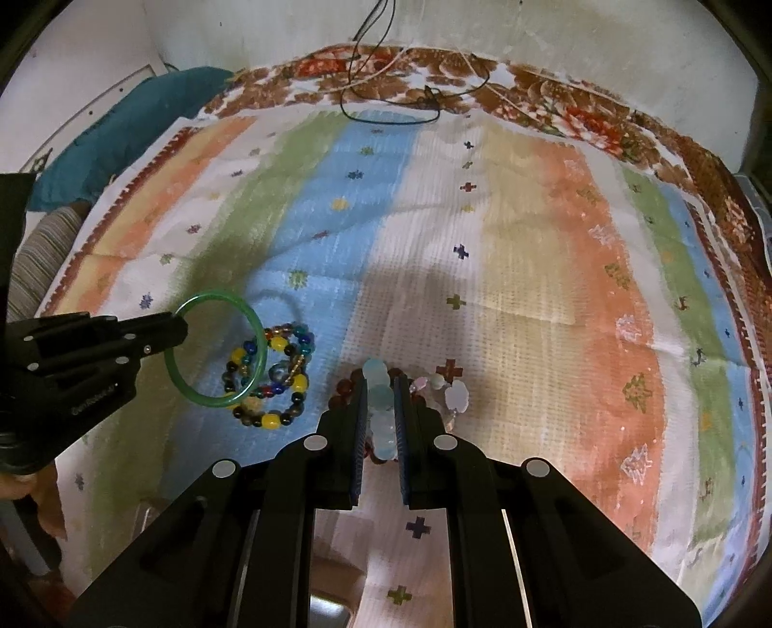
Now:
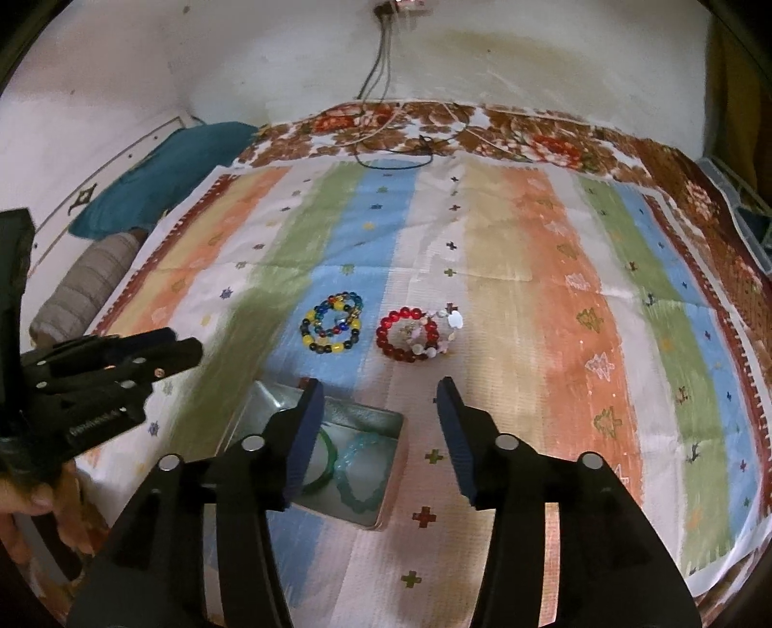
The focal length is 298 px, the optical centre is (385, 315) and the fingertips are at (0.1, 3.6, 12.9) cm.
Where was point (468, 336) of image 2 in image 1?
[474, 428]
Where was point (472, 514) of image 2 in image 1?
out of view
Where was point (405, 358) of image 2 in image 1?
[370, 455]
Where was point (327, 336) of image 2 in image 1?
[258, 399]
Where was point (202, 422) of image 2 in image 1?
[117, 494]
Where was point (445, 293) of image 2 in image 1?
[445, 341]
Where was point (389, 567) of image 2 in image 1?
out of view
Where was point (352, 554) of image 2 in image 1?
out of view
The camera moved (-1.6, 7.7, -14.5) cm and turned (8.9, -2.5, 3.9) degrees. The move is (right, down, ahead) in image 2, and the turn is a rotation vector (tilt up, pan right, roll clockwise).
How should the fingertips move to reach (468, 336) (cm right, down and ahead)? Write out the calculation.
In image 1: (474, 428)
Lens distortion: small
Corrected for the turn = (474, 428) rotated by (-8.9, 2.5, -3.9) degrees = (506, 479)
Disparity in y = 479 - 336 = 143 px
Pixels from centre = 479 - 315 = 164 px
Depth = (focal length * move down - pixels from centre * move ahead) / disparity = (298 * 7.7 - 164 * (-14.5)) / 143 = (2294.6 - (-2378)) / 143 = 4672.6 / 143 = 32.7 cm
Right of the camera ≈ 9.4 cm
Down from the camera ≈ 2.4 cm
Offset = (right, down, depth) - fingertips = (9.4, 2.4, 32.7) - (0.1, 3.6, 12.9) = (9.3, -1.2, 19.8) cm
If I closed now, would that point be between the fingertips? no
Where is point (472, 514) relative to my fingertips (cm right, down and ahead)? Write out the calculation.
In image 1: out of view, so can't triangulate
Depth by eye ≈ 20.2 cm
Right of the camera ≈ 7.3 cm
Down from the camera ≈ 16.7 cm
Offset = (right, down, depth) - fingertips = (7.3, 16.7, 20.2) - (0.1, 3.6, 12.9) = (7.2, 13.1, 7.3) cm
If I closed now, would that point be between the fingertips? no
